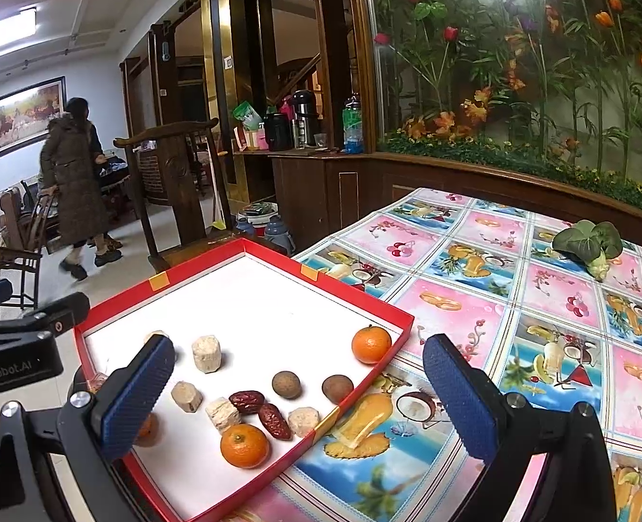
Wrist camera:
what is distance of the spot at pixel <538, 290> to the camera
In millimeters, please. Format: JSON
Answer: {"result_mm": 324}
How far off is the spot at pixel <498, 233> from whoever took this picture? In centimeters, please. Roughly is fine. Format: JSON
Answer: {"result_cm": 49}
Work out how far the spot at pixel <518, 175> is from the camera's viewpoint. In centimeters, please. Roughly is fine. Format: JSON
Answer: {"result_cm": 105}
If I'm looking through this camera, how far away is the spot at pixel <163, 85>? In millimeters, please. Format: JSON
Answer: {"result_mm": 2782}
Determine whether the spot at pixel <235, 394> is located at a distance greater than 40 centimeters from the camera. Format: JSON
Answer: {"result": false}
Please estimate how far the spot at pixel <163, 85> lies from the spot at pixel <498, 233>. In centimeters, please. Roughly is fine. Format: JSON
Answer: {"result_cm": 385}
